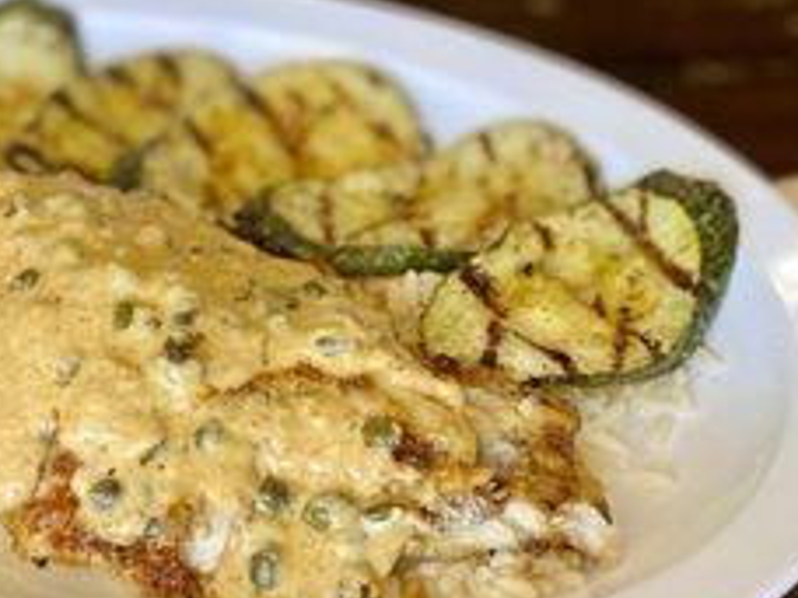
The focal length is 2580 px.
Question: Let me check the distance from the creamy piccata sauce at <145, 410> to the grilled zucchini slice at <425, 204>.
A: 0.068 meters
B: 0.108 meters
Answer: B

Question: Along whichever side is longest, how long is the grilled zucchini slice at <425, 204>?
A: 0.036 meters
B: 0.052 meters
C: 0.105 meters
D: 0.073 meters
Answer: D

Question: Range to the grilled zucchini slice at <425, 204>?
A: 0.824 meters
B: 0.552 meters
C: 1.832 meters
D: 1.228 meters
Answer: B

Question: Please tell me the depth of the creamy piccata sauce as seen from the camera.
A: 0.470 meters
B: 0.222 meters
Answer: A

